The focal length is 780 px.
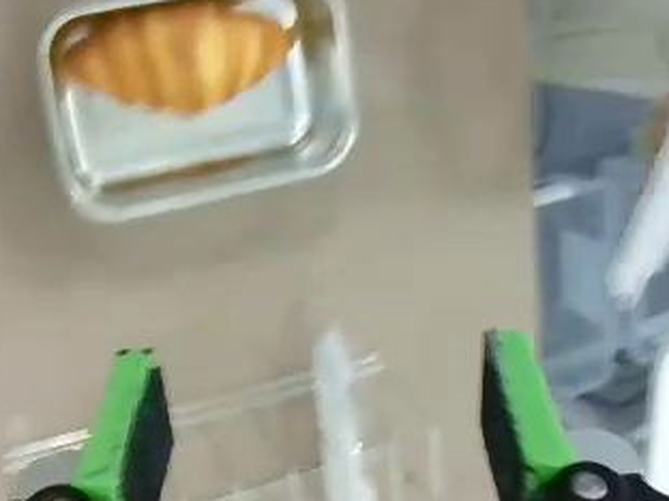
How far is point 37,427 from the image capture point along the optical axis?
52.2cm

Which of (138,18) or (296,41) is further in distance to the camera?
(296,41)

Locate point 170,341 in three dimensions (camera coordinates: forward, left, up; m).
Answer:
(0.541, 0.116, -0.065)

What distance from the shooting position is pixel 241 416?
22.81 inches

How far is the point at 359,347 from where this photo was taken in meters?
0.599

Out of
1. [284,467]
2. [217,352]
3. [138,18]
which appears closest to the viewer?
[138,18]

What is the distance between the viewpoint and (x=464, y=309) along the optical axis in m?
0.624

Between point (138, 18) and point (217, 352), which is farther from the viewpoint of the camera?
point (217, 352)

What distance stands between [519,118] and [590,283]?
4.329 feet

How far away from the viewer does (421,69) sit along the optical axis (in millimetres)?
550

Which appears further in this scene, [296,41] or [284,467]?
[284,467]

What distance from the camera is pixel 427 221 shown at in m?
0.588

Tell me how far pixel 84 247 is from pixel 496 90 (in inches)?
12.69

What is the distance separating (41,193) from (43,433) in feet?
0.578

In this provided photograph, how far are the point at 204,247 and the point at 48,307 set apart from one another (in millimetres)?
115

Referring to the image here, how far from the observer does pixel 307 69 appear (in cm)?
52.0

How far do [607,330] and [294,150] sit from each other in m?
1.544

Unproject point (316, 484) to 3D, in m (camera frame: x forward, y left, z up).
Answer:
(0.623, 0.016, -0.194)

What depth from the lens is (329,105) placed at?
21.00 inches

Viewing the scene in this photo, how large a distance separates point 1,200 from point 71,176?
50 millimetres

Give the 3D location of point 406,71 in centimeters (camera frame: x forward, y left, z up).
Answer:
(54.5, -5.1, 12.8)

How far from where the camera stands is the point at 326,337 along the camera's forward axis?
58.3cm

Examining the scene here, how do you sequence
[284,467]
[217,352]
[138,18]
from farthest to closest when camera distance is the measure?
1. [284,467]
2. [217,352]
3. [138,18]
